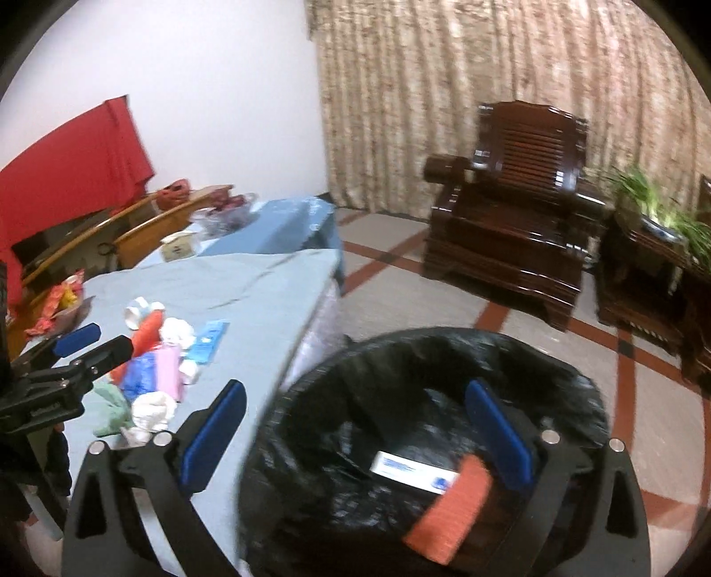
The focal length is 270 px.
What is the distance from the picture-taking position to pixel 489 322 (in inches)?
42.42

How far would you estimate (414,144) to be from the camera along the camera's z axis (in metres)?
1.86

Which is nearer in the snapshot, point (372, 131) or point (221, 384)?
point (221, 384)

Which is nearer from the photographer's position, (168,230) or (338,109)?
(168,230)

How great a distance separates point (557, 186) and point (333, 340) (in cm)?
152.6

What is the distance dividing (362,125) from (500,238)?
5.607ft

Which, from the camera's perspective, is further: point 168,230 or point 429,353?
point 168,230

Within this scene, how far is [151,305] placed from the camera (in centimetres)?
46.8

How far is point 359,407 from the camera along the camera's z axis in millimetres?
319

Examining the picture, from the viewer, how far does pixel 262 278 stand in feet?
1.75

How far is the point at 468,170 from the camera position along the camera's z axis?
131.4cm

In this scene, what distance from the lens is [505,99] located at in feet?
3.84

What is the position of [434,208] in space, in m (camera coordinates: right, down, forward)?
(0.382, -0.454, 1.221)

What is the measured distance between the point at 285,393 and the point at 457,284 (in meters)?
1.23

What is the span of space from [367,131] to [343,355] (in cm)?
230.2

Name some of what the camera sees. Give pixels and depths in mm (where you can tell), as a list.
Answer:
- plant [666, 215]
- black bag [426, 426]: 337 mm
- dark wooden armchair [510, 213]: 1220 mm
- white box [413, 472]: 282 mm
- orange wrapper [453, 510]: 220 mm

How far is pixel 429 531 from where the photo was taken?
0.671 feet

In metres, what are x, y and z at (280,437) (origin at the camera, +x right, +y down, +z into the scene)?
(-0.072, 0.129, 0.232)
